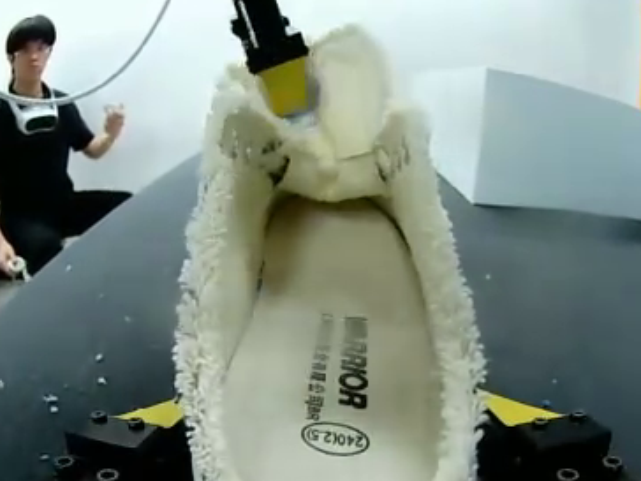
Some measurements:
Q: Which lies at a shorter distance from the camera: the point at (592, 434) or the point at (139, 177)?
A: point at (592, 434)
Q: please estimate depth for the point at (560, 85)
Use millimetres. Digits only.
A: 302
Q: Does the camera see the point at (277, 374) at a greater distance than the point at (400, 443)?
A: Yes
Q: distance from camera to the point at (555, 429), in millimetres? Digits only.
A: 64
Q: Depth estimate for the point at (589, 282), please. Use millimetres. Digits only.
A: 208
Q: Please compute the straight-line distance between the point at (555, 429) and the point at (139, 177). Use millimetres. Digits only.
A: 1676
